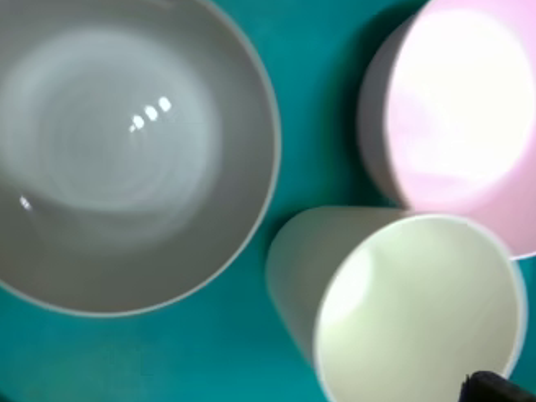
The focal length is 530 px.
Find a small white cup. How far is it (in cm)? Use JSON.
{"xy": [396, 288], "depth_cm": 23.5}
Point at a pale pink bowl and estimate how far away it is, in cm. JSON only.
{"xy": [502, 98], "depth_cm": 25.6}
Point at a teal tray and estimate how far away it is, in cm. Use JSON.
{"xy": [182, 381], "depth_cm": 24.8}
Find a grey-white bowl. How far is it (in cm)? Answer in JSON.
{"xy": [102, 115], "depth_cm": 22.0}
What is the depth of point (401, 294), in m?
0.231
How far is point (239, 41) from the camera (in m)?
0.183
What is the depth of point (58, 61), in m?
0.211
